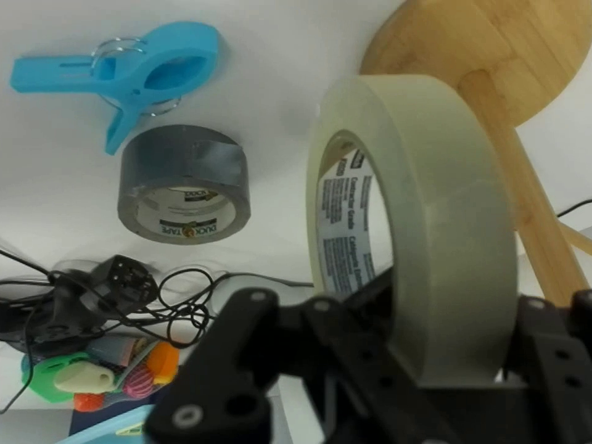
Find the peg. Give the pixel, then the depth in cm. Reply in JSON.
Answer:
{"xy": [133, 81], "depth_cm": 28.4}

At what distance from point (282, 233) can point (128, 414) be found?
591 millimetres

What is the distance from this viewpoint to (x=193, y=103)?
0.336 m

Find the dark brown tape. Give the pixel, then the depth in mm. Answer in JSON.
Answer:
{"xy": [184, 172], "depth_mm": 333}

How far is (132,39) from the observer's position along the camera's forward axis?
0.284 meters

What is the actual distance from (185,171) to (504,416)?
0.940ft

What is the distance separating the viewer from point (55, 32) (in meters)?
0.275

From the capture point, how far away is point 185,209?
1.392 feet

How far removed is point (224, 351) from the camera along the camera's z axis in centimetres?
10.5

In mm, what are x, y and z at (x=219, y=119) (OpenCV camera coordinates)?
(-58, -79, 353)

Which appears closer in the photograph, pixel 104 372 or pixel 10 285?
pixel 10 285

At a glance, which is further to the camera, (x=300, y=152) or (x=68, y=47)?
(x=300, y=152)

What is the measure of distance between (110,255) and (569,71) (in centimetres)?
48.3

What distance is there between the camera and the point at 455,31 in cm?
28.4

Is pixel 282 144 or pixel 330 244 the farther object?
pixel 282 144

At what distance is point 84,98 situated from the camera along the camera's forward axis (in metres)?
0.319

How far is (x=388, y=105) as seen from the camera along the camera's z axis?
0.128m

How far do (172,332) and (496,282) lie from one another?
75.0cm

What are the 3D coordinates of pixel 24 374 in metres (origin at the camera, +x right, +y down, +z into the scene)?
(-0.408, 0.231, 0.706)
